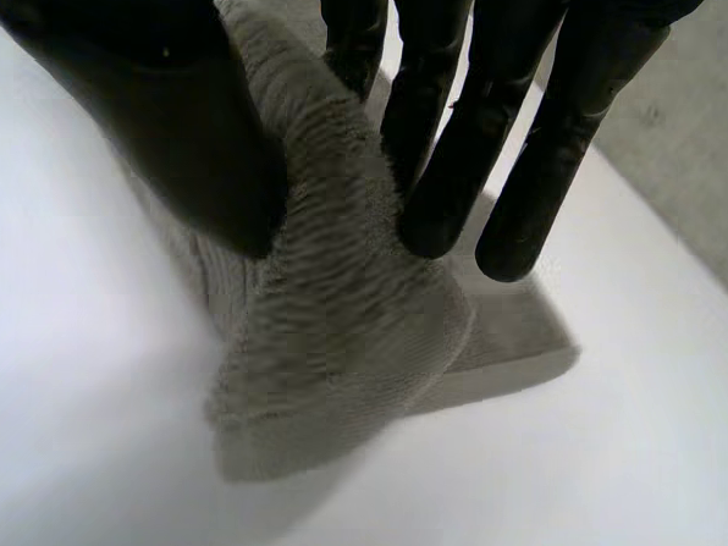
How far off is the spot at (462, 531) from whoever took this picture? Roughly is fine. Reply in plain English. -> 226 millimeters or so.
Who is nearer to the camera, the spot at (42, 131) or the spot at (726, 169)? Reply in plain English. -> the spot at (42, 131)
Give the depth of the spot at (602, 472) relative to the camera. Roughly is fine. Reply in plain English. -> Roughly 294 millimeters from the viewpoint.
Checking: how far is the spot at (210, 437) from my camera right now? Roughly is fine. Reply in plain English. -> Estimated at 194 millimeters.
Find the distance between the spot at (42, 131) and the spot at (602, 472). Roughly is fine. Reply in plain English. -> I get 366 millimeters.
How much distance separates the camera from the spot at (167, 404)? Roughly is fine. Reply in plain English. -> Roughly 193 millimeters.
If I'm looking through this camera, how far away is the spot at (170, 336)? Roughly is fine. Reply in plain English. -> Close to 209 millimeters.
